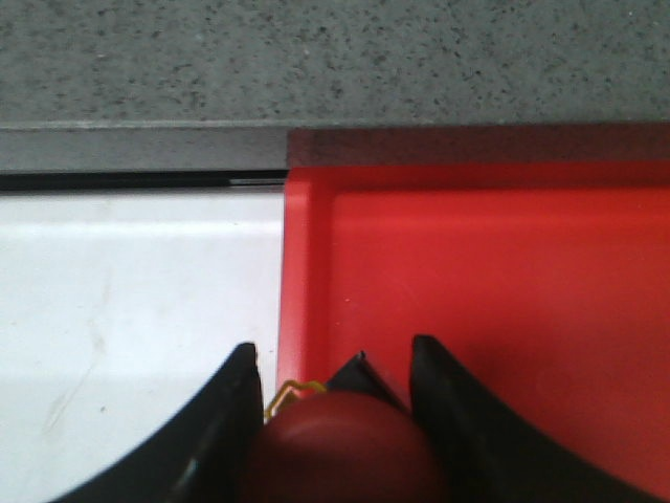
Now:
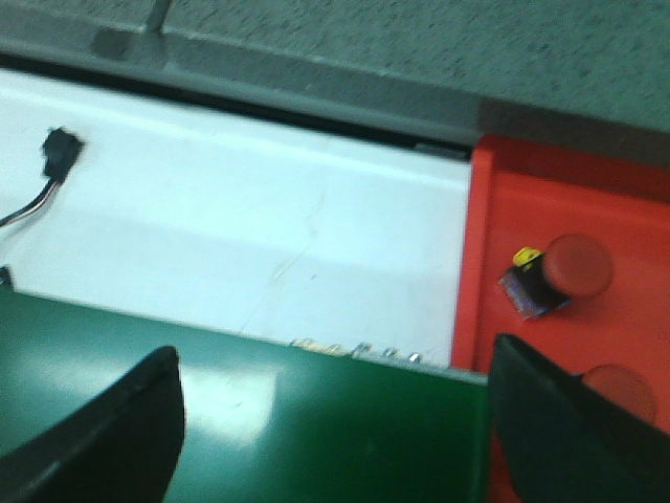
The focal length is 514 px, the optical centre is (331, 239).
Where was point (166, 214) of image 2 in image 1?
out of view
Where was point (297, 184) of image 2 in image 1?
[72, 277]
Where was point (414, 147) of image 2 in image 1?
[227, 185]
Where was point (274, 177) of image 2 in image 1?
[39, 273]
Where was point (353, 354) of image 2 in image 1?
out of view
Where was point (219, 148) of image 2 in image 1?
out of view
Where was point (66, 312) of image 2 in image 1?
out of view
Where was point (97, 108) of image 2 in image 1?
out of view
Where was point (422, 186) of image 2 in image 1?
[243, 239]
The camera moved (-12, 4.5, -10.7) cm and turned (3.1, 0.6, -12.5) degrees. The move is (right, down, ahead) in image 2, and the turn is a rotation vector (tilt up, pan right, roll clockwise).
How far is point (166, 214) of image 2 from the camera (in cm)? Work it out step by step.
Match in image 1: out of view, so can't triangulate
Depth ≈ 37.1 cm
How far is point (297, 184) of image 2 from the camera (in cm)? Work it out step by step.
Match in image 1: (72, 277)
Lens distortion: small
With the camera's turn undone = (72, 277) rotated by (-3.1, -0.6, 12.5) degrees = (59, 247)
Disparity in x = 59 − 297 = -238 px
Pixels from centre = 59 − 331 = -272 px
Depth = (focal length × move right − pixels from centre × move ahead) ÷ disparity = (514 × (-12) − (-272) × (-10.7)) ÷ (-238) = (-6168 − 2910.4) ÷ (-238) = -9078.4 ÷ (-238) = 38.1 cm
